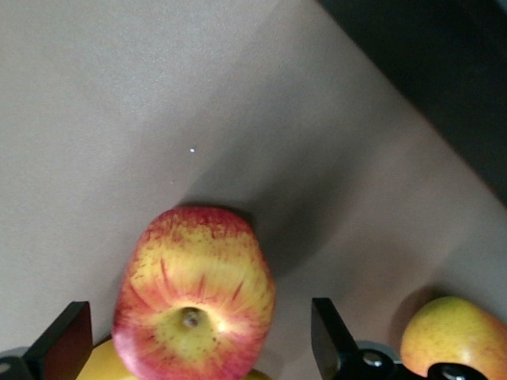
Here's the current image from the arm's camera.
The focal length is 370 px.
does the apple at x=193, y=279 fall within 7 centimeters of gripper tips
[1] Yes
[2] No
[1] Yes
